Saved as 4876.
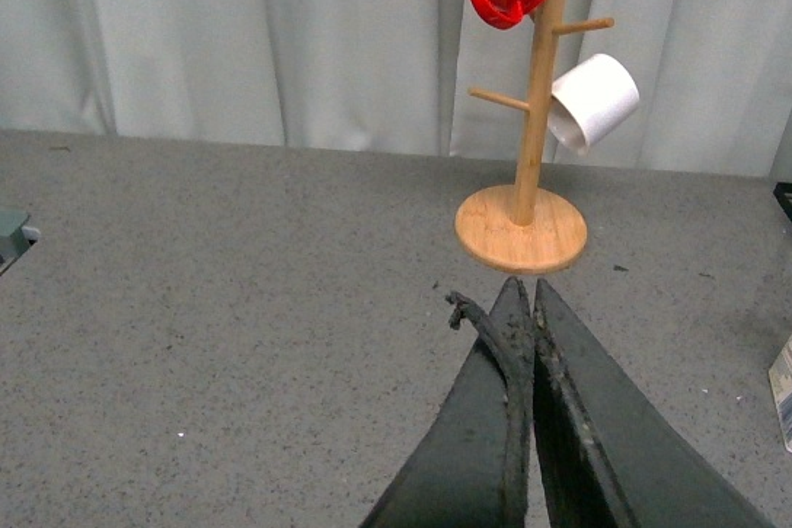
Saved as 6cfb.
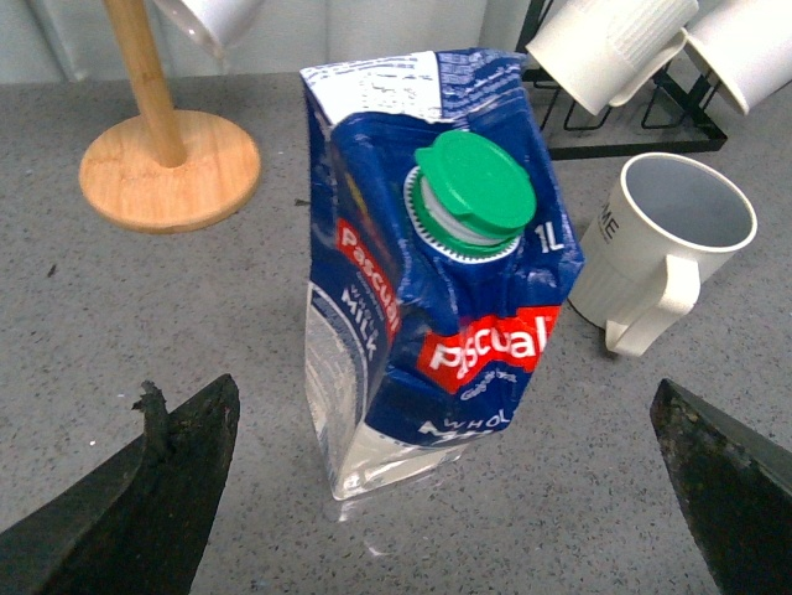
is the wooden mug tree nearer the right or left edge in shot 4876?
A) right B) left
A)

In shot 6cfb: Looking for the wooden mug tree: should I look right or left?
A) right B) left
B)

